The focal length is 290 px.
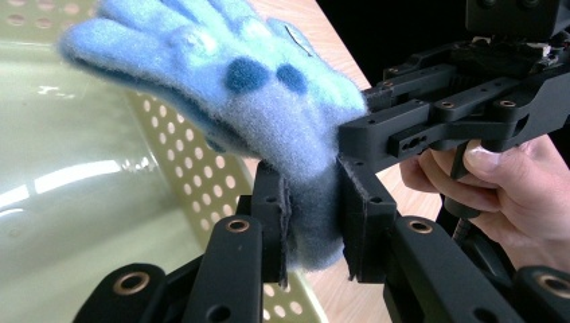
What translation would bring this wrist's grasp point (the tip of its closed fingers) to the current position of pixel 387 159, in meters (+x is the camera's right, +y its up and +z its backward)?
(0.033, 0.008, -0.007)

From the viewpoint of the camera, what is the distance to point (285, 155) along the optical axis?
89mm

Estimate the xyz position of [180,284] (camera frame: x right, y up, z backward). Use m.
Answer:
(-0.022, -0.026, -0.061)

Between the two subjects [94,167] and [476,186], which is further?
[94,167]

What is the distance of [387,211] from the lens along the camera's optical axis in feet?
0.23

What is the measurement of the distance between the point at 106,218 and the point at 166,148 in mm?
65

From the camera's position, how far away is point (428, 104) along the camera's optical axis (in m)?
0.12

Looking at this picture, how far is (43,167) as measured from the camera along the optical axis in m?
0.19

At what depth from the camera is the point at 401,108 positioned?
117 mm

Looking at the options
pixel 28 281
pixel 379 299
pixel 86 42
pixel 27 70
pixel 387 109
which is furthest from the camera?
pixel 379 299

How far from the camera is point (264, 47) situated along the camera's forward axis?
101mm

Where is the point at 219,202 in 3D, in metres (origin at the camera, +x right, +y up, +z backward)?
(-0.046, -0.029, -0.207)

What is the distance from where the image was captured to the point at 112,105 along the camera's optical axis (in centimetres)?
23.6

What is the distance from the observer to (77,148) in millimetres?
206

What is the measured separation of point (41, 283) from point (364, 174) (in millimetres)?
192

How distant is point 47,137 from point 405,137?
22.4 cm

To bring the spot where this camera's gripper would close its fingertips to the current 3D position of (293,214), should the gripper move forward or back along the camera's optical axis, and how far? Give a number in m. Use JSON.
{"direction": "back", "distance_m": 0.022}

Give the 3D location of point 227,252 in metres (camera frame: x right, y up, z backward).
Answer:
(-0.011, -0.018, -0.058)

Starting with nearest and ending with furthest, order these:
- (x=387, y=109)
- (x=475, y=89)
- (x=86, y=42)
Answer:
1. (x=86, y=42)
2. (x=387, y=109)
3. (x=475, y=89)

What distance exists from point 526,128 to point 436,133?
0.04 m

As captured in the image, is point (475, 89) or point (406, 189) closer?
point (475, 89)

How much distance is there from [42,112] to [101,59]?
17.0 centimetres

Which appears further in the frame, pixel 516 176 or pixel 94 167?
pixel 94 167

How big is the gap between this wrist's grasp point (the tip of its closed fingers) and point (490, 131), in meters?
0.08

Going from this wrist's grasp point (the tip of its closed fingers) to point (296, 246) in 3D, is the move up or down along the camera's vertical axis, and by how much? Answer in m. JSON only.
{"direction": "down", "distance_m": 0.020}

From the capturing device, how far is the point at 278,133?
8.9cm

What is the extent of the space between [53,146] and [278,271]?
0.660 feet
